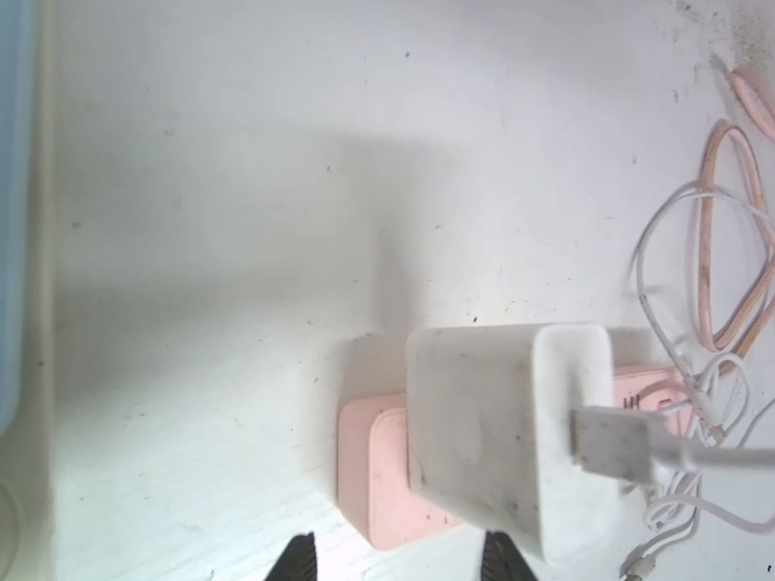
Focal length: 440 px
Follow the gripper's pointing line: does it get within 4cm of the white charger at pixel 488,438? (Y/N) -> Y.
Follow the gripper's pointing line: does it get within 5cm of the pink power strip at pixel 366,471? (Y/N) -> Y.
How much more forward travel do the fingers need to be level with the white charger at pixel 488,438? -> ~2.4cm.
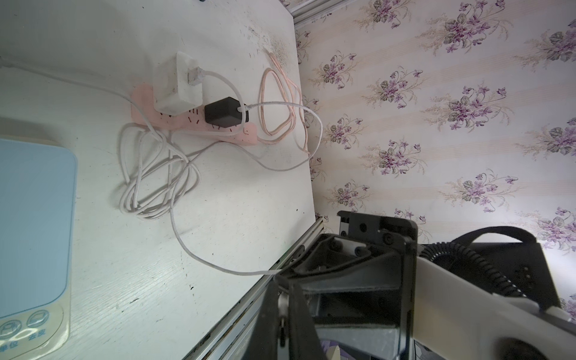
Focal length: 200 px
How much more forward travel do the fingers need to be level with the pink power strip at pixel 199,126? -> ~25.1cm.
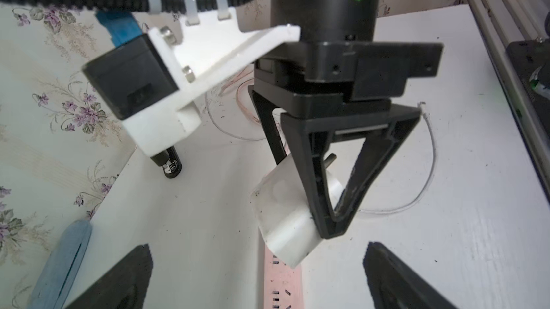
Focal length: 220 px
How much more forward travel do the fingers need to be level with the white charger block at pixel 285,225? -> ~3.4cm.
